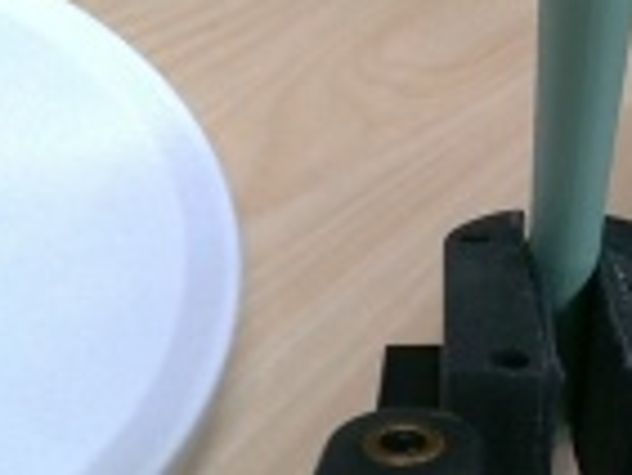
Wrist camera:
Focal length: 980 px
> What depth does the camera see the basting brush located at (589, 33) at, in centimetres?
8.0
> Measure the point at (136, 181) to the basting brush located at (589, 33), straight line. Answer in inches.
7.4
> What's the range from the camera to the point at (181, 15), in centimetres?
31.9
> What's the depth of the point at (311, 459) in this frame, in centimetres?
22.6
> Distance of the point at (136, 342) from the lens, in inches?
8.8
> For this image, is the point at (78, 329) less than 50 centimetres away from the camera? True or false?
True
